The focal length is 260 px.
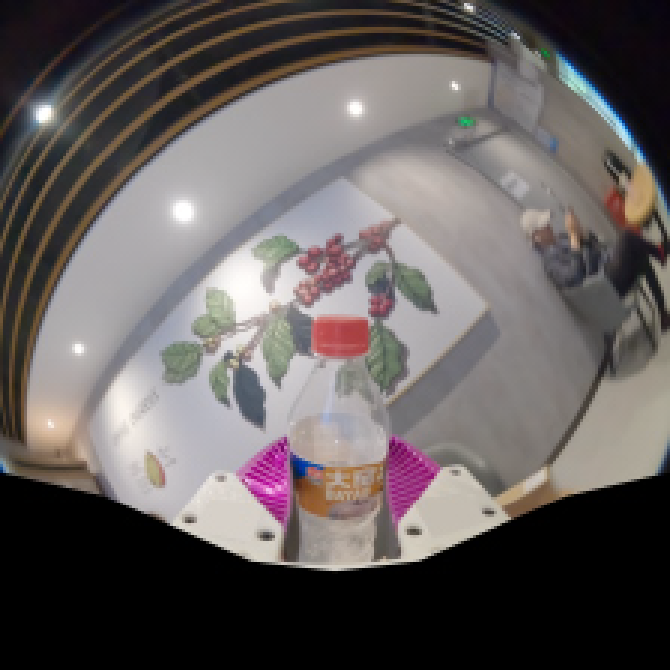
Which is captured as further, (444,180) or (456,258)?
(444,180)

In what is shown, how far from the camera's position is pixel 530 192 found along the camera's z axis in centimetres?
133.7

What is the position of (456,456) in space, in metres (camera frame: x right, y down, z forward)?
(0.444, 0.450, 0.809)

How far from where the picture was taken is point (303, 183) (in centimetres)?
160.2

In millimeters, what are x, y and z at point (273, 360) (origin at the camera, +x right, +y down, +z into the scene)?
(-302, 132, 1261)

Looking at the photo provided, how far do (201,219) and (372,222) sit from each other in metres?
1.059

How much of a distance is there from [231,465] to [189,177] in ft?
5.187

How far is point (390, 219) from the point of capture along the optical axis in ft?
4.564

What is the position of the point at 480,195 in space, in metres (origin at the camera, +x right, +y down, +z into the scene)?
(0.994, -0.944, 1.403)

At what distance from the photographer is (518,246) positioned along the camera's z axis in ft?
4.170

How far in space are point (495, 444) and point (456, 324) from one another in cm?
63.9

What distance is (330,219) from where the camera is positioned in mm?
1453

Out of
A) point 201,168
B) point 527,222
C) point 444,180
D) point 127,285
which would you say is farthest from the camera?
point 444,180

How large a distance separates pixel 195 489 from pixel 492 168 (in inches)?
117.84

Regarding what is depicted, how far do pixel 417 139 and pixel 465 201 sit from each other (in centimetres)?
80.5

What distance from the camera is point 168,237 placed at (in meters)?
1.299

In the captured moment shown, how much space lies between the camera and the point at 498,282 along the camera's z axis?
1.235 metres

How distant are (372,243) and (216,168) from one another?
1020 mm

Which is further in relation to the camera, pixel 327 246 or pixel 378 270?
pixel 327 246

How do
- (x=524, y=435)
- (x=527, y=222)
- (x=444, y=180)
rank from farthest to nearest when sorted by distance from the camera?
(x=444, y=180), (x=527, y=222), (x=524, y=435)

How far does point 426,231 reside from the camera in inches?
54.38

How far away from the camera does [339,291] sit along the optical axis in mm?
1307
